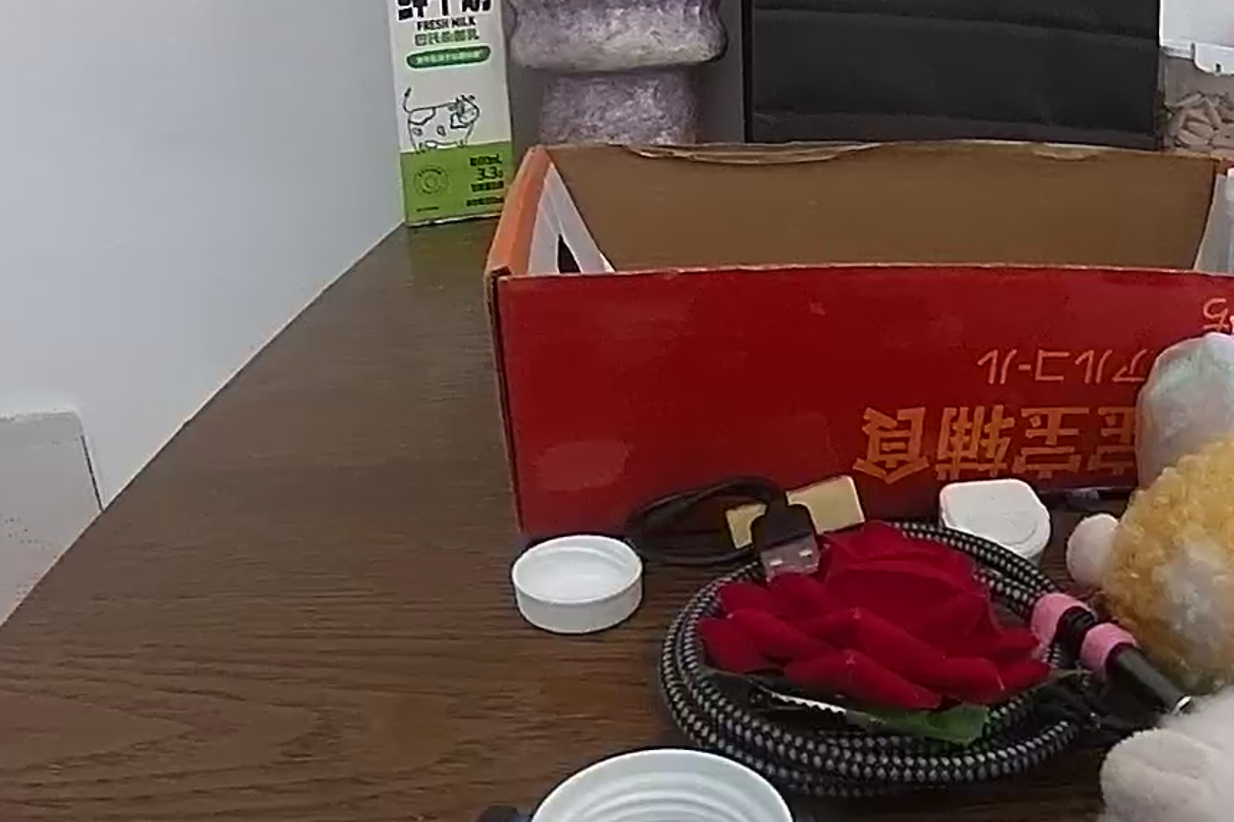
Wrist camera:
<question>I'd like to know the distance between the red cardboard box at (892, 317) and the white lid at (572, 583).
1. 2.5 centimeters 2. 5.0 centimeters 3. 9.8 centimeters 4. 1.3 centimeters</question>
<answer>3.</answer>
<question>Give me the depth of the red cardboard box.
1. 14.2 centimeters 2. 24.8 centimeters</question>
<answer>2.</answer>
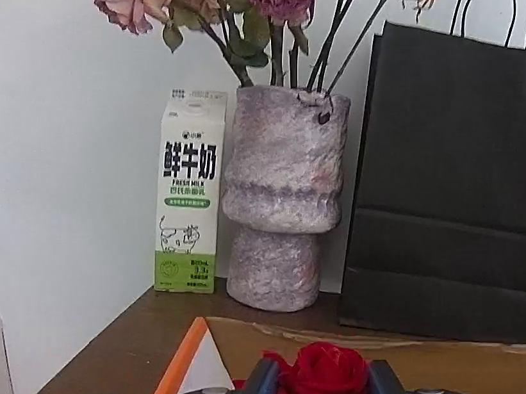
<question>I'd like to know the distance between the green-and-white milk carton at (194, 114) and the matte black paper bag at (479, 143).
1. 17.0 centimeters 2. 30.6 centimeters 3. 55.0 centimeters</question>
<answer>2.</answer>
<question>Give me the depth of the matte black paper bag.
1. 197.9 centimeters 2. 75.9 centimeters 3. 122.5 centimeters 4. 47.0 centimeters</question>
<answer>4.</answer>
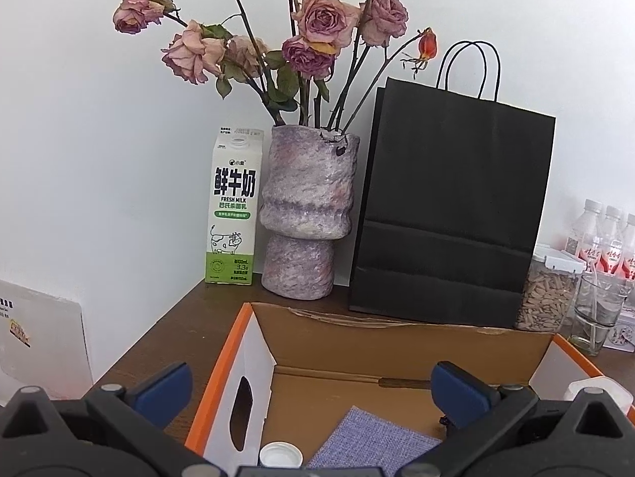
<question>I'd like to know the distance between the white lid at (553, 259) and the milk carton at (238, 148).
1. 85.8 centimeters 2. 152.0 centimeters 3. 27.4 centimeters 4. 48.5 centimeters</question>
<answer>4.</answer>
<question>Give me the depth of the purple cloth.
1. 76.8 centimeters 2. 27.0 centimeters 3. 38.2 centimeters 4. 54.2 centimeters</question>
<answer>2.</answer>
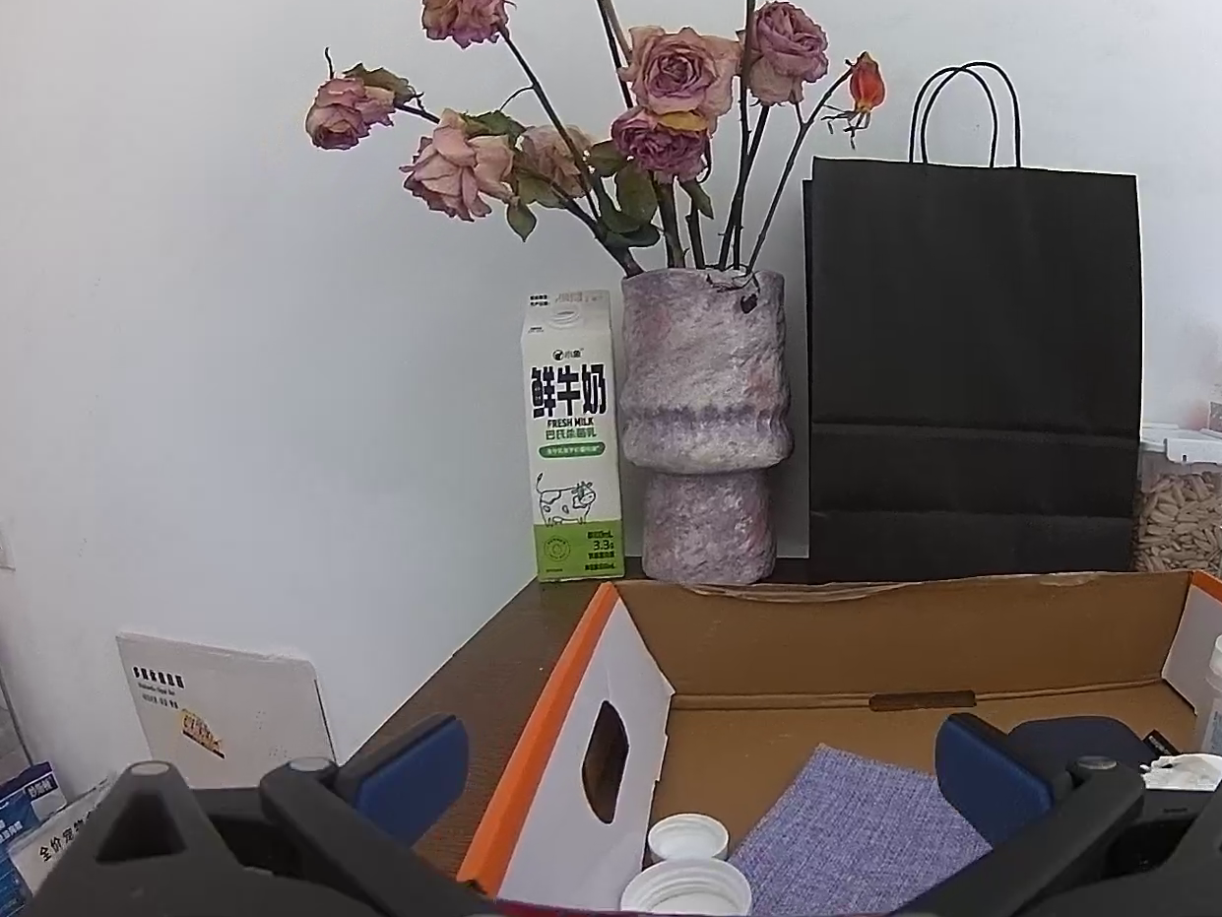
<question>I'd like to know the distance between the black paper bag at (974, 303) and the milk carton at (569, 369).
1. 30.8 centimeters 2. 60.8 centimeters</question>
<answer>1.</answer>
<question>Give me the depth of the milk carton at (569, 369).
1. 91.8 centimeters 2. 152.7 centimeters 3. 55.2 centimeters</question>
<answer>3.</answer>
